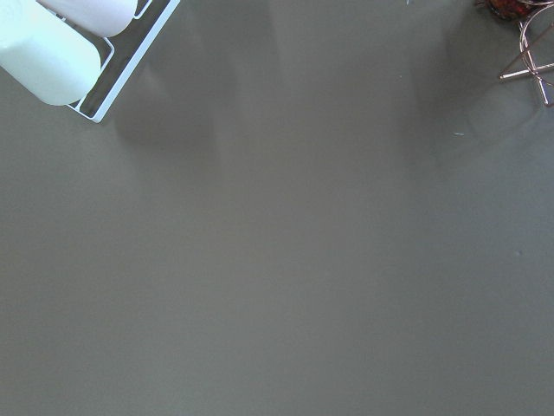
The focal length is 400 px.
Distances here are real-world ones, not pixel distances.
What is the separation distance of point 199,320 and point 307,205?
17.3cm

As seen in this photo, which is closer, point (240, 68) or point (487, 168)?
point (487, 168)

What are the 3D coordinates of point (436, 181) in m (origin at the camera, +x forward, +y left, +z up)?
(0.435, -0.172, 0.031)

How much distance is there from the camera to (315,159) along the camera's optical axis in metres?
0.448

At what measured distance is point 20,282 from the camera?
1.520 feet

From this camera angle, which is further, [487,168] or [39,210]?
[39,210]

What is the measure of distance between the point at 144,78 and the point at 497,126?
1.319 ft

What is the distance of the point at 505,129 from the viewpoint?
0.434 metres

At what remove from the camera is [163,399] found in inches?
17.27

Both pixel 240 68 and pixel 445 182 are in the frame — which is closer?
pixel 445 182

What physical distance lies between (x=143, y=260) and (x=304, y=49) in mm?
301

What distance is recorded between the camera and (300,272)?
0.439m

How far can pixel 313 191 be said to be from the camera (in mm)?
445

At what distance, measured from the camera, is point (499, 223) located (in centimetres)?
42.6

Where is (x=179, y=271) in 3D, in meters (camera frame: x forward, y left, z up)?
(0.450, 0.109, -0.068)

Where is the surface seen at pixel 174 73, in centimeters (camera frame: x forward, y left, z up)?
(47.1, 12.0, 16.0)

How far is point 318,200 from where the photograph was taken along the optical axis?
0.444m

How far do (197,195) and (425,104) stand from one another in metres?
0.272

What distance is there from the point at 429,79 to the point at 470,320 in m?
0.263

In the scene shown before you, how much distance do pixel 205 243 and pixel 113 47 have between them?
0.845ft

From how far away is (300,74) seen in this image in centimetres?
45.9
